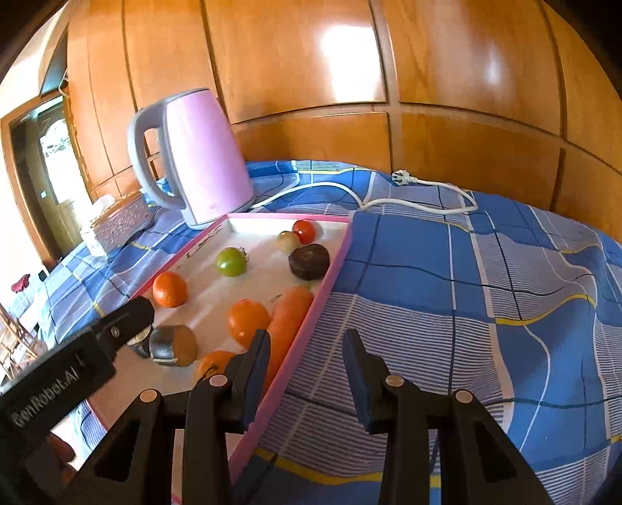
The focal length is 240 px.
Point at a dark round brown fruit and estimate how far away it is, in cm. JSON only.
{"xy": [310, 262], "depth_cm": 22.7}
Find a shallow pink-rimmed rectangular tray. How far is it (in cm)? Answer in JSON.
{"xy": [212, 293], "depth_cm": 23.8}
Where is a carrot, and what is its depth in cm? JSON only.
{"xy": [290, 311], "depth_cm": 16.5}
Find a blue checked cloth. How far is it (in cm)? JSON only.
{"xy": [500, 302], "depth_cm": 17.5}
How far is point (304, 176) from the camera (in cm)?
47.2
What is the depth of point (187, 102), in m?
0.264
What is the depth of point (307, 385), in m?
0.150
